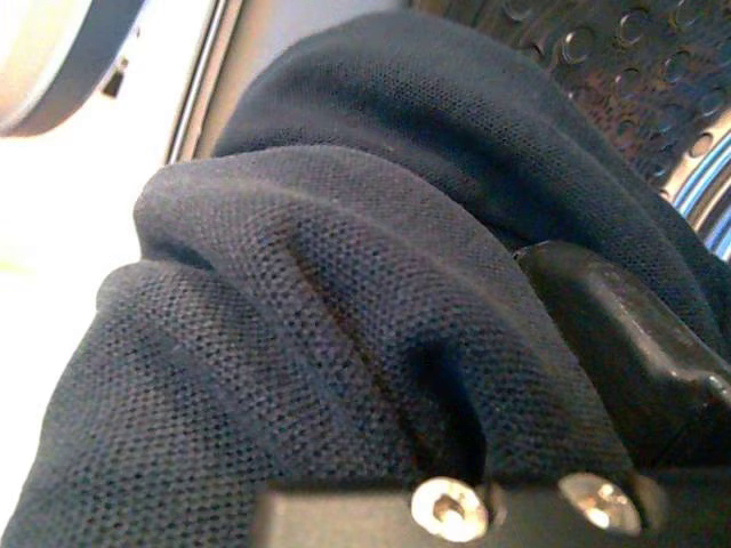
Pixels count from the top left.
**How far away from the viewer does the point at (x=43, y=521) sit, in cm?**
6.0 cm

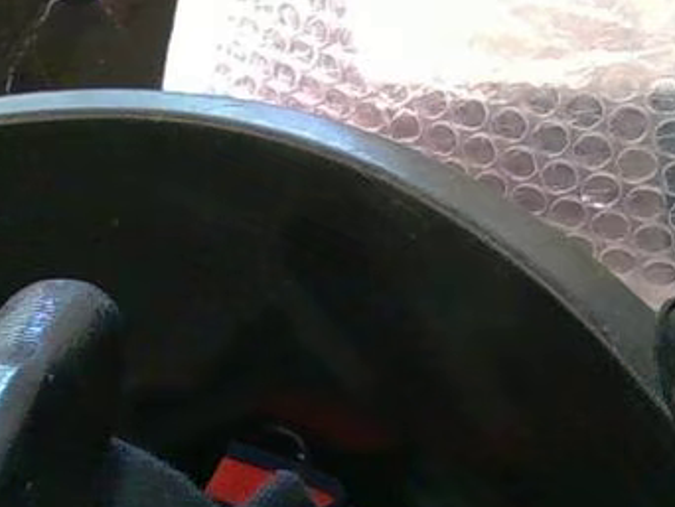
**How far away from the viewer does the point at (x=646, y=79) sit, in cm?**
15.8 cm

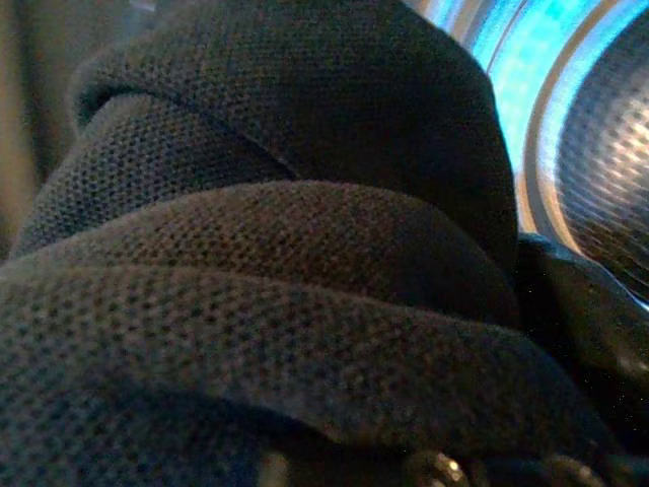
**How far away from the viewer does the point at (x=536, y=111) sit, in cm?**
43.6 cm

